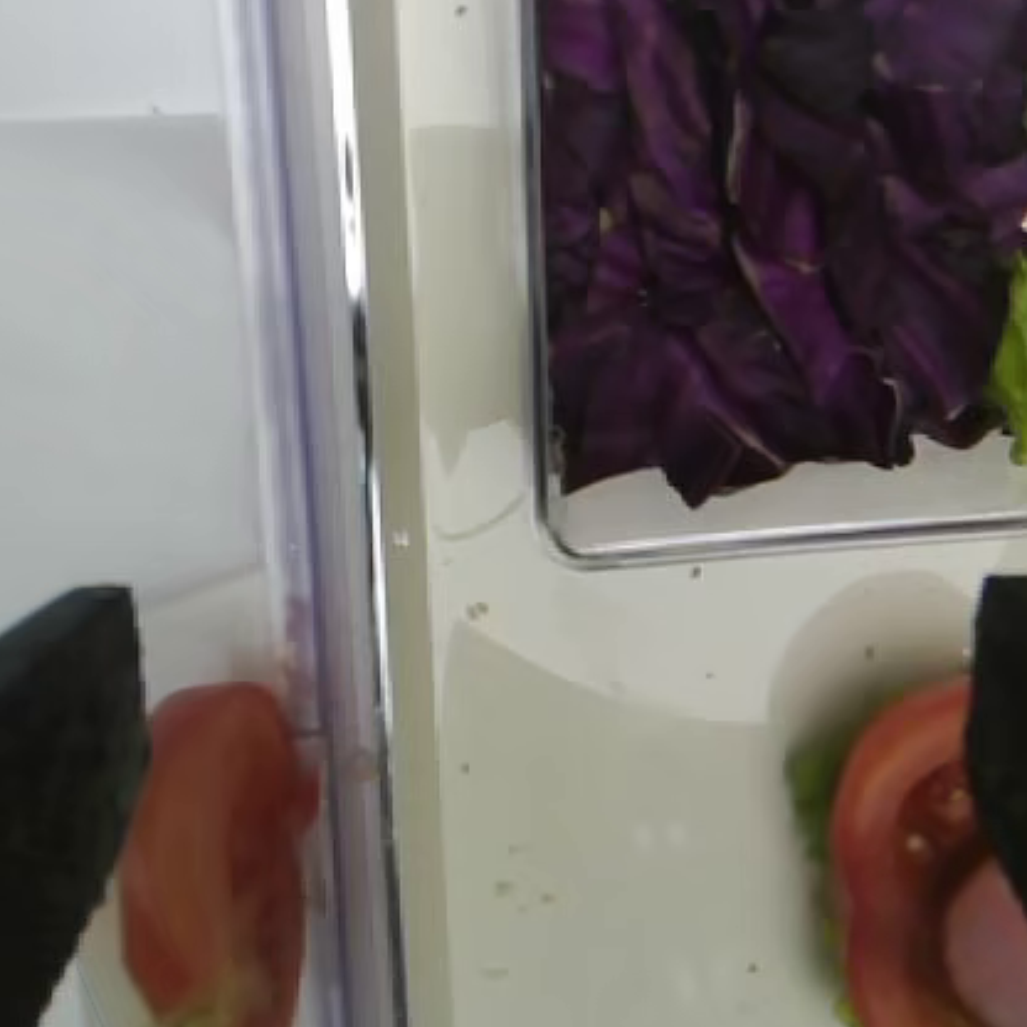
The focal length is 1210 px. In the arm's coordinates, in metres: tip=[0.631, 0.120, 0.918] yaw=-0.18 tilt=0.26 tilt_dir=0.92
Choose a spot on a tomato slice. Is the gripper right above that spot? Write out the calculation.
Tomato slice: at (228, 808)
Where the gripper would land: (475, 435)
Gap right in the image ≈ -0.047 m
Gap up in the image ≈ -0.060 m
Image right, in the arm's axes = (cos(yaw), sin(yaw)) = (cos(-0.18), sin(-0.18)) = (0.984, -0.179)
Image up, in the arm's axes = (-sin(yaw), cos(yaw)) = (0.179, 0.984)
Move = gap right × image right + gap up × image up = -0.047 × (0.984, -0.179) + (-0.060) × (0.179, 0.984) = (-0.057, -0.051) m
Target = tip + move = (0.631, 0.120) + (-0.057, -0.051) = (0.574, 0.069) m
Distance to move = √((-0.057)² + (-0.051)²) = 0.076 m
Lined up (within 0.02 m)? 0.076 ≥ 0.02, so no
